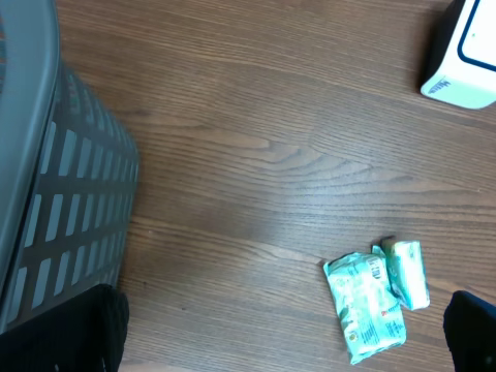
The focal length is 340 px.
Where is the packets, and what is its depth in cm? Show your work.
Position in the image: (370, 308)
Opposite edges: (351, 253), (380, 350)
Span in pixels = sqrt((380 - 351)^2 + (350 - 253)^2) = 101 px
Real span: about 11.3 cm
Distance = focal length * real span / span in pixels = 340 * 11.3 / 101 = 38.0 cm
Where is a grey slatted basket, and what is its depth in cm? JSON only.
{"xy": [22, 155], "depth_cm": 13.4}
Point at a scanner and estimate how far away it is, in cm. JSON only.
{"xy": [483, 47], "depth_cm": 36.5}
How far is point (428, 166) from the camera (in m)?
0.428
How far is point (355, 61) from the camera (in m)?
0.424
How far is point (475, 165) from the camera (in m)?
0.435
